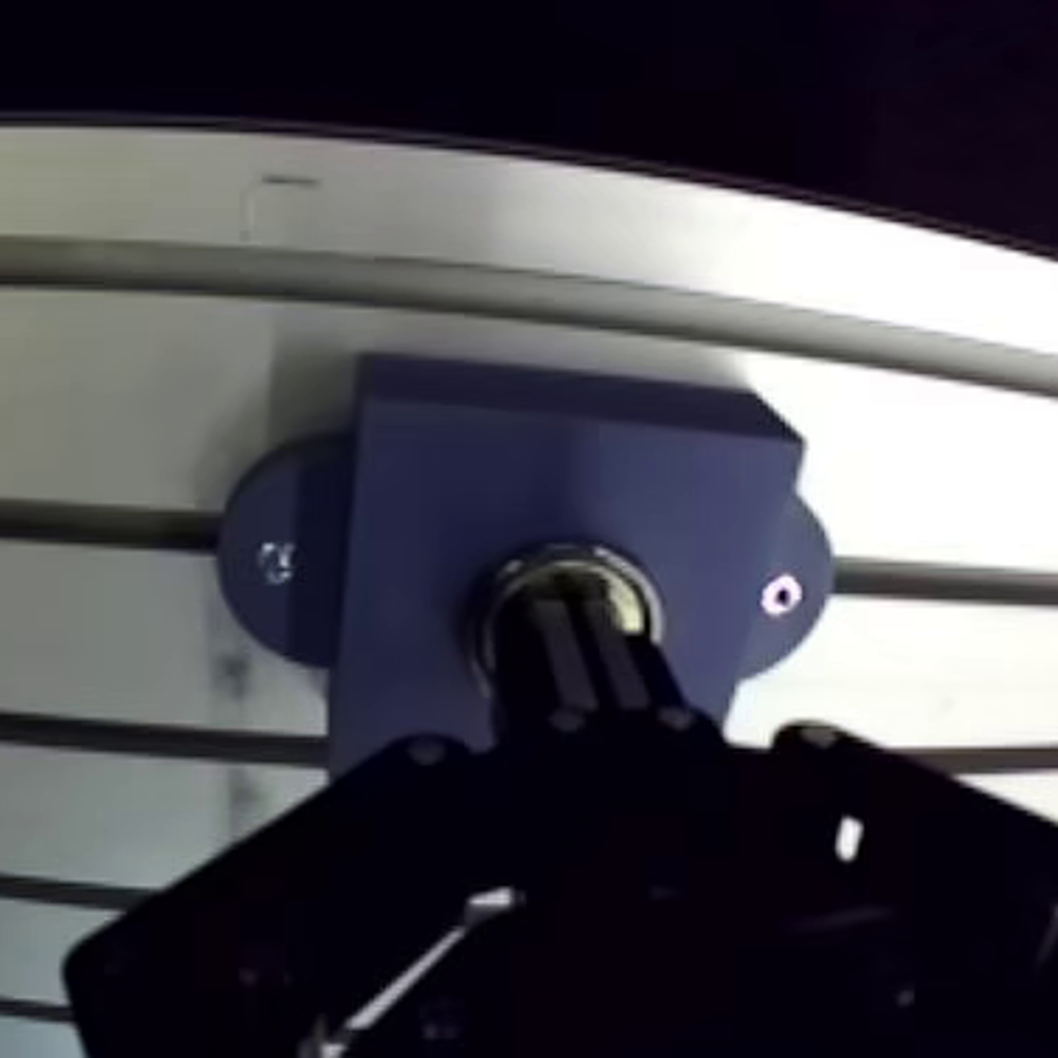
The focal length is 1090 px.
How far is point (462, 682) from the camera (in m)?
0.188
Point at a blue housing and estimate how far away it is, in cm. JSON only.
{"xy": [403, 507], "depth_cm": 17.3}
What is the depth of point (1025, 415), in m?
0.196
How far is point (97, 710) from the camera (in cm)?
21.8
